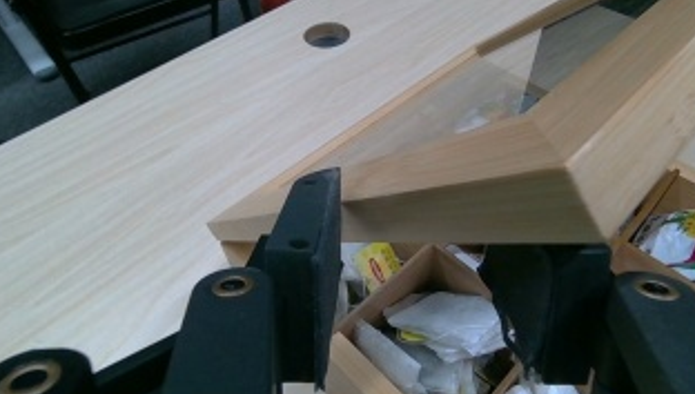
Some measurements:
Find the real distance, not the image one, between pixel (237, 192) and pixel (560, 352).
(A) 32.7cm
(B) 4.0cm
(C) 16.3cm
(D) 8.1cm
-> A
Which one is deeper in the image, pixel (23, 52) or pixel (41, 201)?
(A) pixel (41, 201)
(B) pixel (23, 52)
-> B
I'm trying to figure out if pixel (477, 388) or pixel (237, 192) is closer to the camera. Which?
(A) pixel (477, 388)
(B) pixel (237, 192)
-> A
